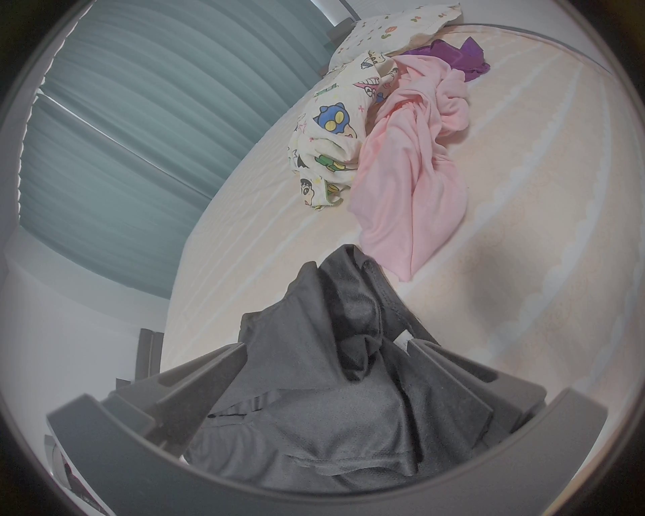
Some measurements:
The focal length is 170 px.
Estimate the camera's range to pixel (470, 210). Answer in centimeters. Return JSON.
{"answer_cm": 11.8}

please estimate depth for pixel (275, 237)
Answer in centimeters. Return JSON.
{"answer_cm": 28.4}

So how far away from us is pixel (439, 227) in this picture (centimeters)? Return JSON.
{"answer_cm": 10.9}

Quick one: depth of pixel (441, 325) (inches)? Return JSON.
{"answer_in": 4.2}

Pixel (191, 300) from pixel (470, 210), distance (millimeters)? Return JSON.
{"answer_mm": 682}

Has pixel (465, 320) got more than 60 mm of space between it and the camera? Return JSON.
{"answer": true}

